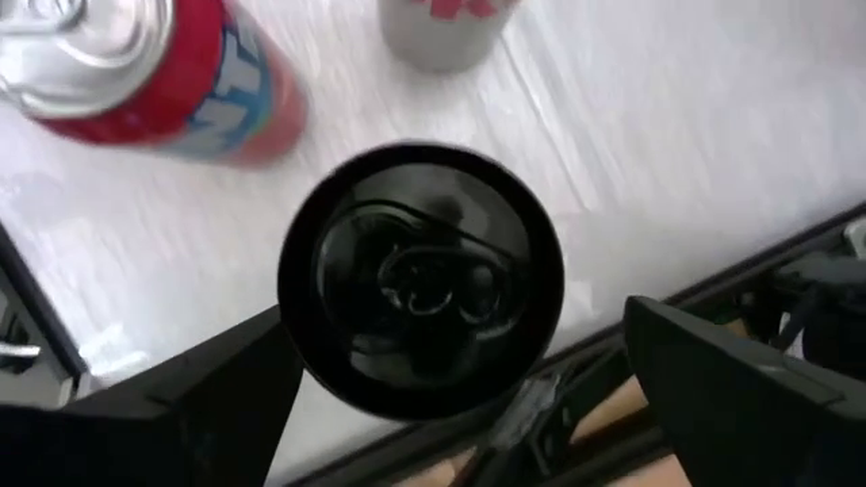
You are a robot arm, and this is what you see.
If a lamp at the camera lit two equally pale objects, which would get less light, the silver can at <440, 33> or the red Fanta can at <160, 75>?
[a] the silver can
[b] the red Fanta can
a
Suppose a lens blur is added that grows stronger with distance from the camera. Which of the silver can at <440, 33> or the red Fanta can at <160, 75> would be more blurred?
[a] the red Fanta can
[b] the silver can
b
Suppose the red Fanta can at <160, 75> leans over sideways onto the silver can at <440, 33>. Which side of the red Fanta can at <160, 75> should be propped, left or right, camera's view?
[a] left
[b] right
b
